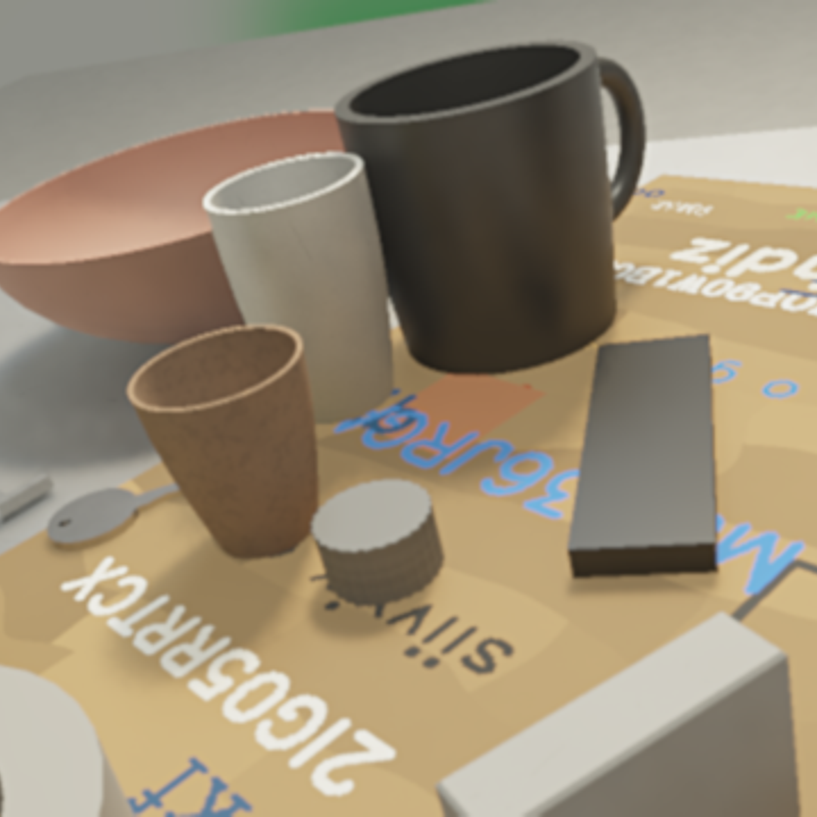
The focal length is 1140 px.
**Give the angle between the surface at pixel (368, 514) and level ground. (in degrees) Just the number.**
0

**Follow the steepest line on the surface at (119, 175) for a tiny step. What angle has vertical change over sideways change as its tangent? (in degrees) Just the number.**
78

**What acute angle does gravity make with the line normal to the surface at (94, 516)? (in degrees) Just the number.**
0

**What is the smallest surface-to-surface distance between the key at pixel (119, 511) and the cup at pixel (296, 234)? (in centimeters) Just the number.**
3.0

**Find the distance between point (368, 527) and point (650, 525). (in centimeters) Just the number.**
6.6

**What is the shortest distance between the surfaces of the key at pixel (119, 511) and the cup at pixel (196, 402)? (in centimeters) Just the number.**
1.8

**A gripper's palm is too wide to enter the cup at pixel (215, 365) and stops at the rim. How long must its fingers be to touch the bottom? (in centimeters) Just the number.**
4.8

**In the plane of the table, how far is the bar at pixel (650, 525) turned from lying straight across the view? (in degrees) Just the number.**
78

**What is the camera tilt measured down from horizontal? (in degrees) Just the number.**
27

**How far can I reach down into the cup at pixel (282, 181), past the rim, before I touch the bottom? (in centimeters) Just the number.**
6.8

